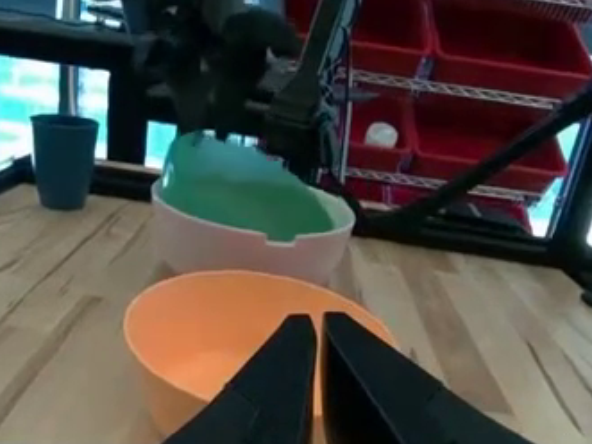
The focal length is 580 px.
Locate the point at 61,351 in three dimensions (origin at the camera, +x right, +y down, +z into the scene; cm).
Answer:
(-17.2, 9.5, 41.0)

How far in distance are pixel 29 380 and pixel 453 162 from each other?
87.2 centimetres

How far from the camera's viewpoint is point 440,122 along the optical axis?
1149 mm

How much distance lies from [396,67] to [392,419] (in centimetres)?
104.0

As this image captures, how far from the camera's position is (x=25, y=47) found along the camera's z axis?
1.083 meters

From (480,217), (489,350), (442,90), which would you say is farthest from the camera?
(442,90)

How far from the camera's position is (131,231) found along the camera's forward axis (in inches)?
26.11

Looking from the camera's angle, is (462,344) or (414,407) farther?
(462,344)

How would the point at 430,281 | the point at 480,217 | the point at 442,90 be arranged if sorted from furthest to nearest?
the point at 442,90 > the point at 480,217 > the point at 430,281

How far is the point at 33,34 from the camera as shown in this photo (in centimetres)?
107.3

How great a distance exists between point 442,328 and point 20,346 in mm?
377

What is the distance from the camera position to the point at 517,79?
1068 mm

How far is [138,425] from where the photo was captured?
349mm

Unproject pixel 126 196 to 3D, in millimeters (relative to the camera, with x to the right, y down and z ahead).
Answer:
(-234, -35, 783)

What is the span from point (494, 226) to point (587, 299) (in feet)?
0.638

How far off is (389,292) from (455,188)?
0.225 m

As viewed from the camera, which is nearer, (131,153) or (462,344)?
(462,344)

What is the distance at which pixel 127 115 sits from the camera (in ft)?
3.600

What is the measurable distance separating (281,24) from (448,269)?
1.247ft

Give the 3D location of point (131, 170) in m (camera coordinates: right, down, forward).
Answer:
(-0.246, -0.076, 0.853)

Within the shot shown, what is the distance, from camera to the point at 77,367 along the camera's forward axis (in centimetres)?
39.4

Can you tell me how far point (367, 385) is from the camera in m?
0.075

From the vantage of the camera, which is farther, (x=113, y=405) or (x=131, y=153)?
(x=131, y=153)
